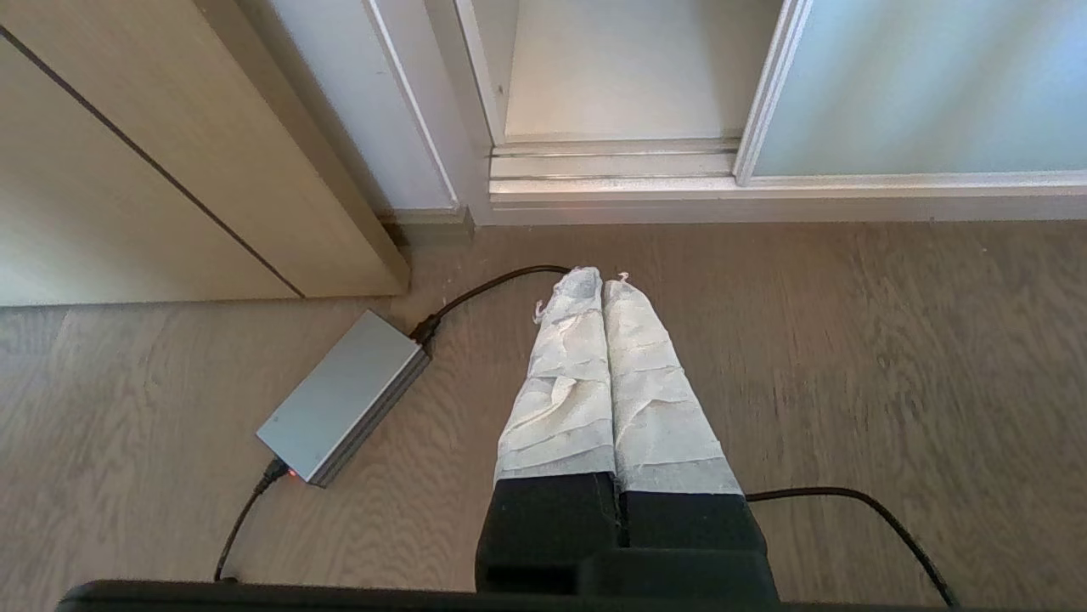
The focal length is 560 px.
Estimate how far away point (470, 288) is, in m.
0.812
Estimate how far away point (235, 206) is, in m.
0.585
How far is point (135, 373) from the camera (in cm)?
79.7
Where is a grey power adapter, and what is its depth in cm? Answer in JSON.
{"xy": [334, 409], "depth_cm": 68.4}
